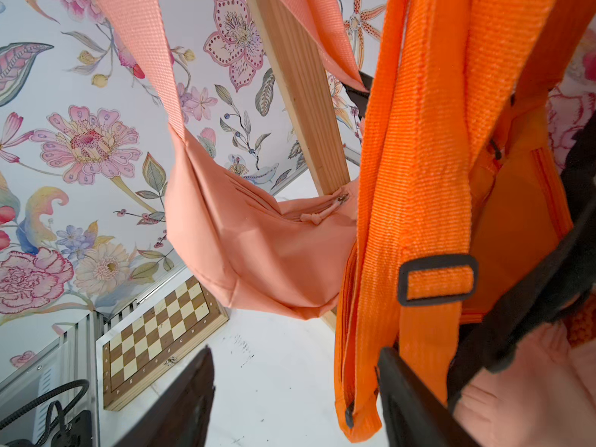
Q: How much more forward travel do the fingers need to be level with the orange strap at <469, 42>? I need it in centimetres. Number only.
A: 3.8
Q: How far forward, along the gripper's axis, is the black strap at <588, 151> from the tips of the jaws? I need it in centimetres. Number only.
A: 15.7
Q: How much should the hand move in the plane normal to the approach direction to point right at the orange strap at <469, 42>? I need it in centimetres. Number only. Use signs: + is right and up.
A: (+5.7, +9.9)
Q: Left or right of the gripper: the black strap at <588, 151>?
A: right
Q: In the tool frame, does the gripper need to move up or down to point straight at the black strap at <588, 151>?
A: up
